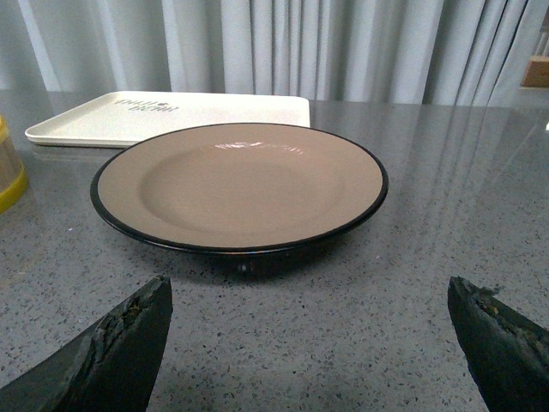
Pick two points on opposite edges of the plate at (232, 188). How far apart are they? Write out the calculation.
True size ≈ 20.8 cm
Edges: (91, 194), (387, 182)
Apparent size = sqrt((387 - 91)^2 + (194 - 182)^2) = 296 px
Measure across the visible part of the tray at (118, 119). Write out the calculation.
True size ≈ 43.4 cm
Edges: (28, 128), (307, 100)
Apparent size = sqrt((307 - 28)^2 + (128 - 100)^2) = 280 px
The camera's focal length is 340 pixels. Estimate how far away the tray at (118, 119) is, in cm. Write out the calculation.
Distance from the camera = focal length * true size / apparent size = 340 * 43.4 / 280 = 52.7 cm
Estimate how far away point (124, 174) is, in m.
0.269
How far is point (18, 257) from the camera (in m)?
0.248
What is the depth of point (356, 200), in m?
0.238
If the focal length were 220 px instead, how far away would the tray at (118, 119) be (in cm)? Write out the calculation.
Distance from the camera = focal length * true size / apparent size = 220 * 43.4 / 280 = 34.1 cm
